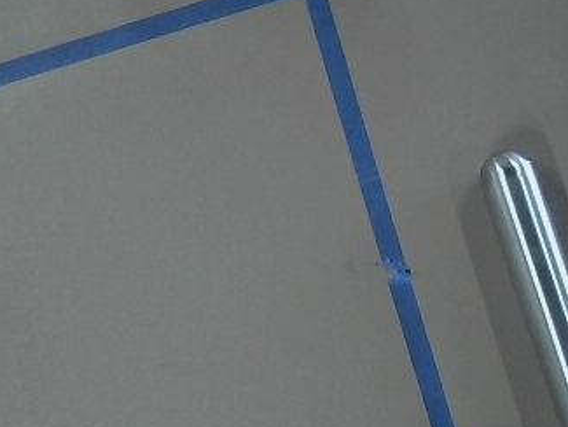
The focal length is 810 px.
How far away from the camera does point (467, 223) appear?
1.151 feet

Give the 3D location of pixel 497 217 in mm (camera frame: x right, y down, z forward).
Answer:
(91, 2, 339)

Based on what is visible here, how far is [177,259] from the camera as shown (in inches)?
14.51

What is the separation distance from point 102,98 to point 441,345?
0.612 feet

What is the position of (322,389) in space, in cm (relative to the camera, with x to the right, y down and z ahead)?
(1.7, 7.7, 35.7)

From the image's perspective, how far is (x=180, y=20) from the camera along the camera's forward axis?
0.37m

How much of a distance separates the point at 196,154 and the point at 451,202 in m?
0.12

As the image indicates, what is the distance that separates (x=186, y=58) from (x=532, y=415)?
220 mm

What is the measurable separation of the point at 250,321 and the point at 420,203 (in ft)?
0.30

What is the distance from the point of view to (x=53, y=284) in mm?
376

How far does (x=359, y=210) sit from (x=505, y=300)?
75 millimetres

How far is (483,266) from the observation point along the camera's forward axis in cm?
34.9

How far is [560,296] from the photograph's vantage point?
328 millimetres

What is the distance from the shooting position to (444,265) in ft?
1.15

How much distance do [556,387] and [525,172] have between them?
0.299ft

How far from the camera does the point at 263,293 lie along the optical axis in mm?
363

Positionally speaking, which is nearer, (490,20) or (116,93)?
(490,20)

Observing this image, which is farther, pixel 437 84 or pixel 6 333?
pixel 6 333

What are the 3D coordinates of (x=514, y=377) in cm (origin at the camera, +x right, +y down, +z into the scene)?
(10.0, 7.1, 34.5)

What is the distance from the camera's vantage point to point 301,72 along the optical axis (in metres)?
0.36
